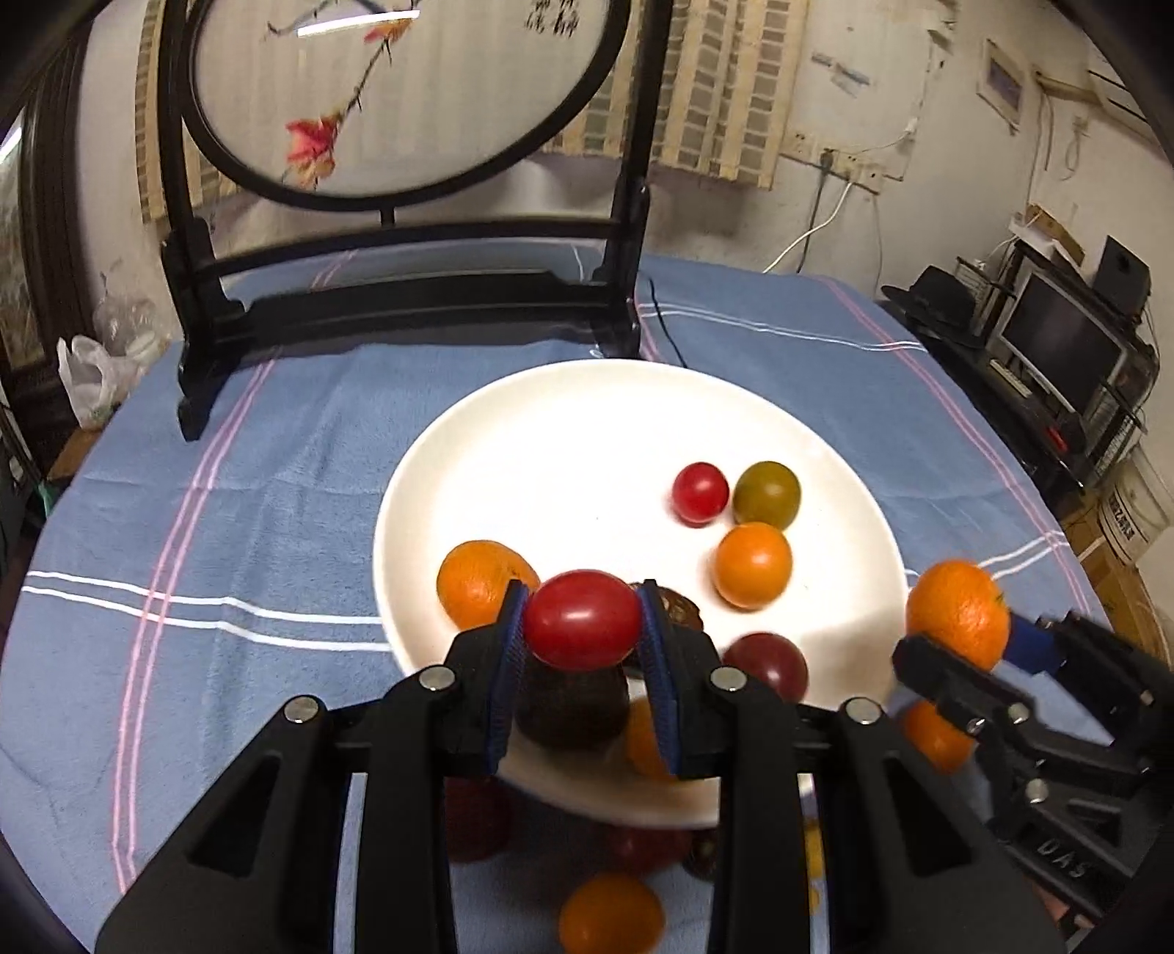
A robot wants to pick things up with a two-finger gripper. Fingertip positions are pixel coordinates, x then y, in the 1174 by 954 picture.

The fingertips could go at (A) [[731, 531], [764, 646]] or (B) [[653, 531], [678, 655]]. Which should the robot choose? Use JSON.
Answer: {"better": "A", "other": "misses"}

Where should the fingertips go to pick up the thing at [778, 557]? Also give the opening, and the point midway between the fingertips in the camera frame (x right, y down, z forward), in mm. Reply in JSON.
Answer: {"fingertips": [[692, 548], [785, 622]], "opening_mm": 59, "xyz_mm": [76, 49, 203]}

